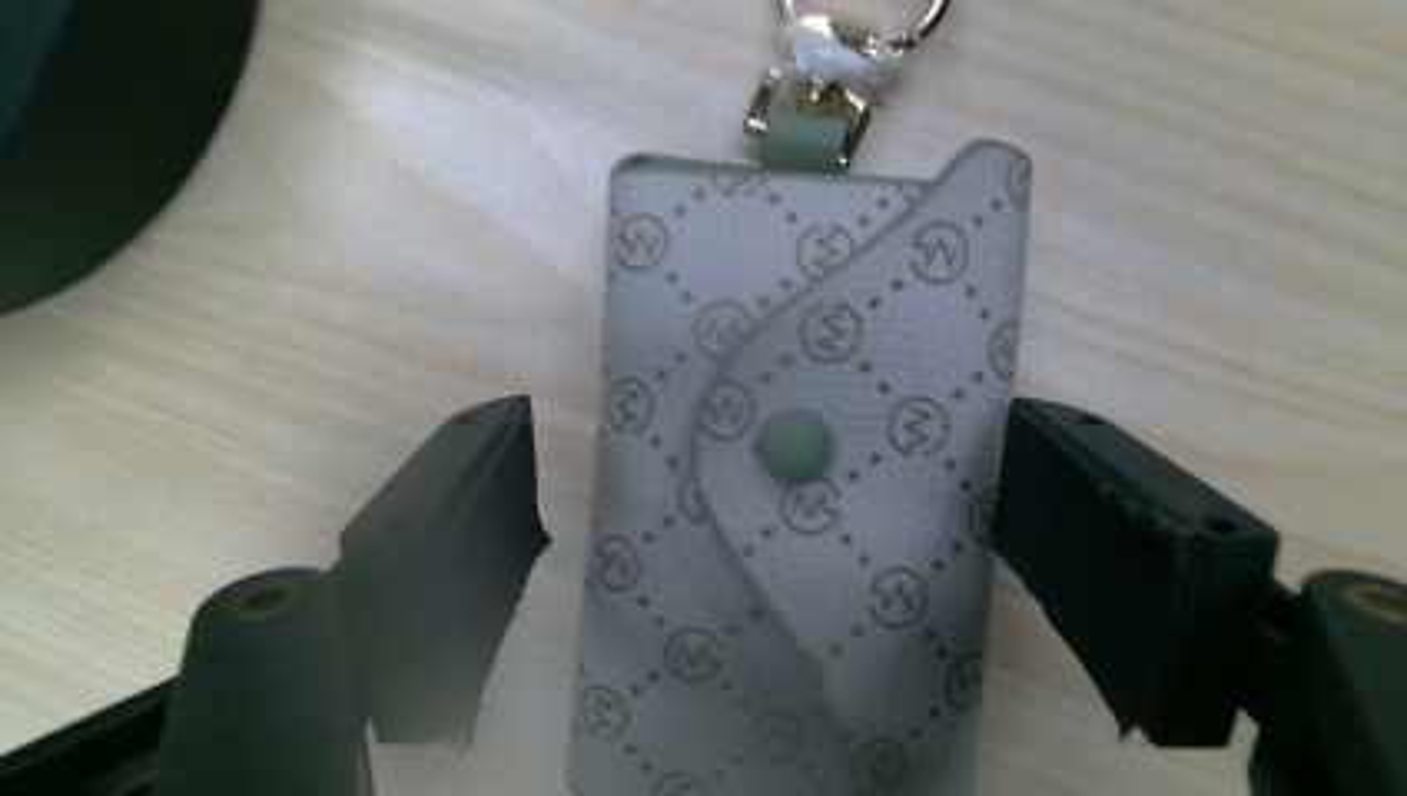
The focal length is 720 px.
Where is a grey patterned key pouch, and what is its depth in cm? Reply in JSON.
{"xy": [808, 356], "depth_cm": 9.9}
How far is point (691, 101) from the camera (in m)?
0.125
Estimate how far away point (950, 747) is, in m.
0.104
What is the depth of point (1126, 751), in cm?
12.7
